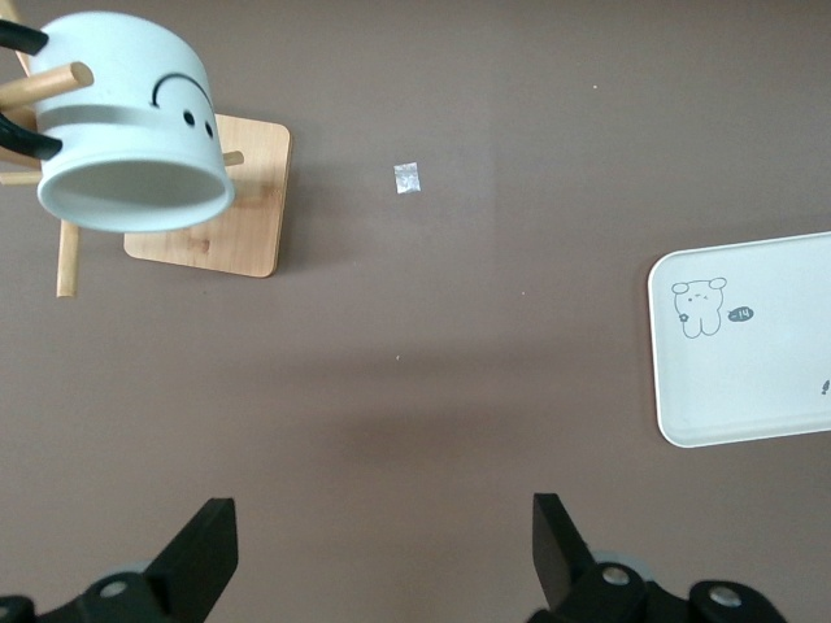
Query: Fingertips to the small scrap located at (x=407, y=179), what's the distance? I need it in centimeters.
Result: The fingertips are 42.3 centimeters from the small scrap located at (x=407, y=179).
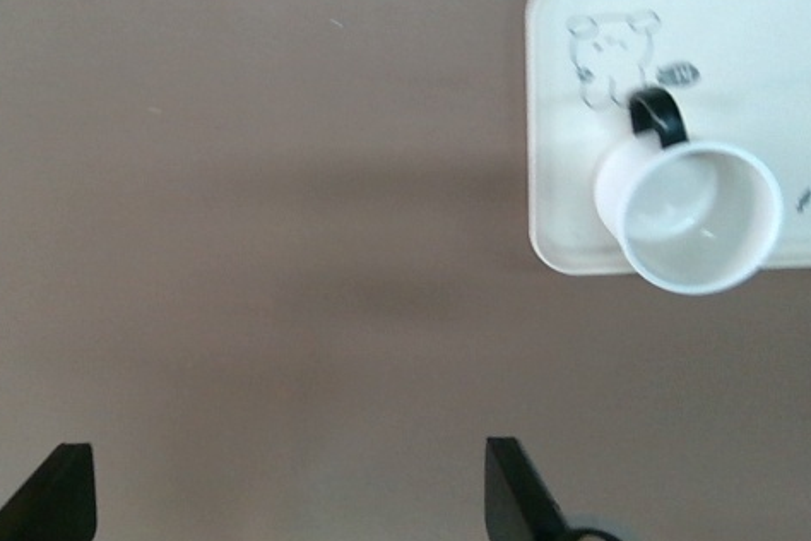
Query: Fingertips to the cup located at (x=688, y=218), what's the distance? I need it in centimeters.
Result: The fingertips are 42.0 centimeters from the cup located at (x=688, y=218).
